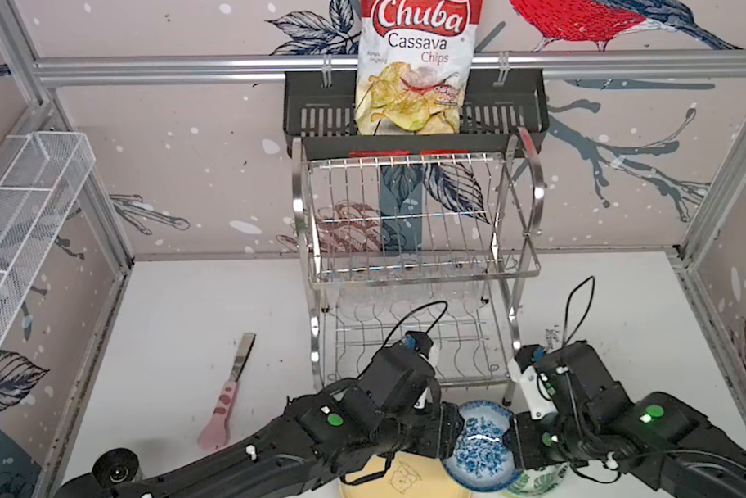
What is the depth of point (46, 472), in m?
0.989
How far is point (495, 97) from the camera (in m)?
0.946
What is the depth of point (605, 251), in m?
1.282
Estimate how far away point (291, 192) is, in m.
0.757
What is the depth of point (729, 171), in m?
1.109
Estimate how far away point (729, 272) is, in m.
1.154
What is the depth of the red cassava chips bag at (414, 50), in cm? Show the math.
Edges: (357, 44), (470, 56)
Real span: about 16.7 cm
Span in the image = sqrt((470 - 357)^2 + (56 - 44)^2) = 114 px
Focal length: about 590 px
Distance from the camera = focal length * real span / span in the image = 590 * 16.7 / 114 = 86.4 cm
